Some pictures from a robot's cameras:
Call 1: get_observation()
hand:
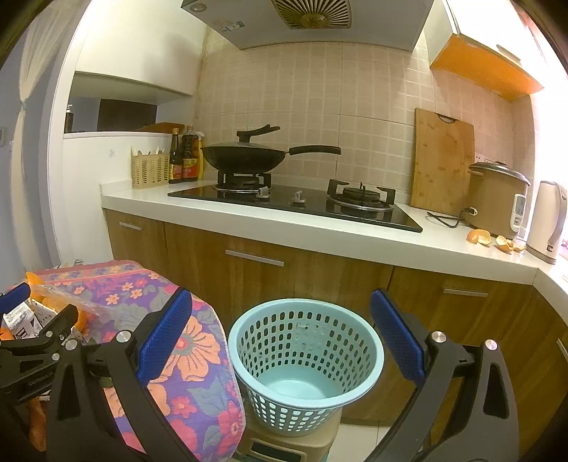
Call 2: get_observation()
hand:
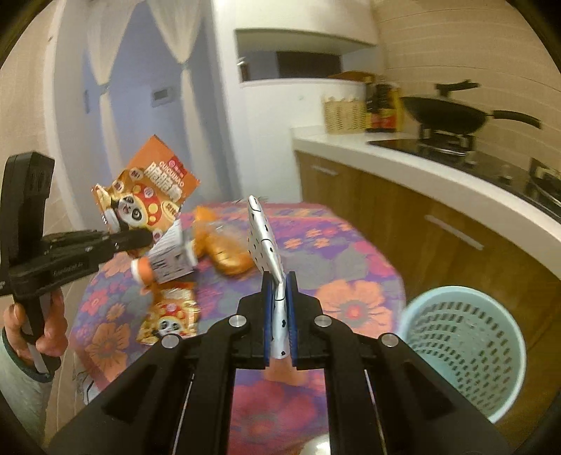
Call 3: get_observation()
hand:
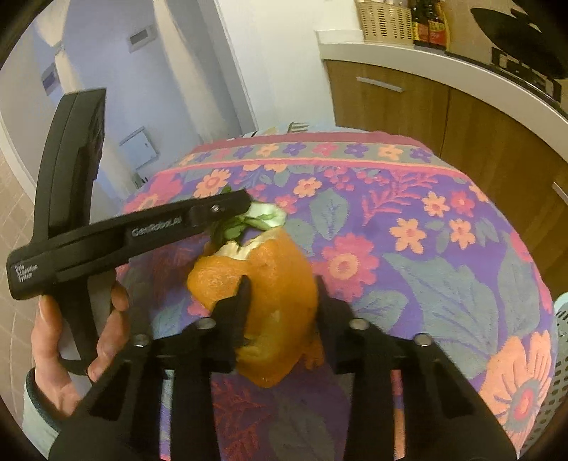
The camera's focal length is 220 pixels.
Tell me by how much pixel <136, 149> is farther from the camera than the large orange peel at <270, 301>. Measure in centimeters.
145.2

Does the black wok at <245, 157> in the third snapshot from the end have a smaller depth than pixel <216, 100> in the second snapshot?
yes

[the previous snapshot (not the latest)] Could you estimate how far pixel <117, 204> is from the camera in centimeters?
15.9

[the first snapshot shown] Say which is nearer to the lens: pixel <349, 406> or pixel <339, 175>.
pixel <349, 406>

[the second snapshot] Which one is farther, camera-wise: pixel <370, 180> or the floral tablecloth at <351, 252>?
pixel <370, 180>

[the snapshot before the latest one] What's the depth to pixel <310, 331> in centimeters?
7.6

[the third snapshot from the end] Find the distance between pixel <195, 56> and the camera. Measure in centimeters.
88.1

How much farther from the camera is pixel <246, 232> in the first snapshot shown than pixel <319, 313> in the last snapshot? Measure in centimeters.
36.1

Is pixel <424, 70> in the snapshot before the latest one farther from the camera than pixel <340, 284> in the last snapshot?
yes

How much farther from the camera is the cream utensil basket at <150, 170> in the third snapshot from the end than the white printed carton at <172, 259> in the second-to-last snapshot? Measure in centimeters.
52.5

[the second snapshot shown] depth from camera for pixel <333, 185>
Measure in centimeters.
69.3

